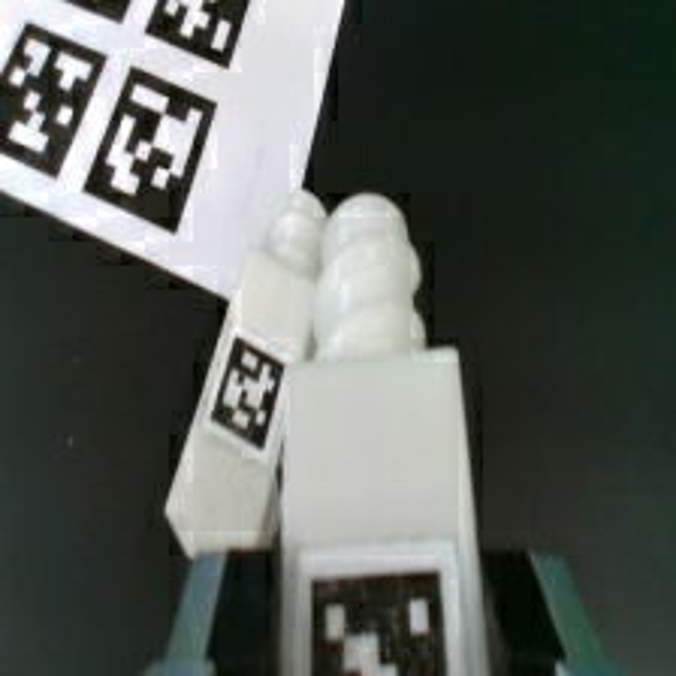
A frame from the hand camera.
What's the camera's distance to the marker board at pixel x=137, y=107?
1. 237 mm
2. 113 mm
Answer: 1.
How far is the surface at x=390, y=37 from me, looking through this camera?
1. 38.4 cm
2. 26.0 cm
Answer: 2.
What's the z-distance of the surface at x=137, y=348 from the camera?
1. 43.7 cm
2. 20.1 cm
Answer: 2.
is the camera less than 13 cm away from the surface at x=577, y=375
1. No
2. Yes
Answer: 1.
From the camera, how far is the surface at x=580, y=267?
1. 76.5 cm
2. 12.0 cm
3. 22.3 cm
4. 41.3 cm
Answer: 3.
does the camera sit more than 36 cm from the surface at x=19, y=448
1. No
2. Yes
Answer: 1.
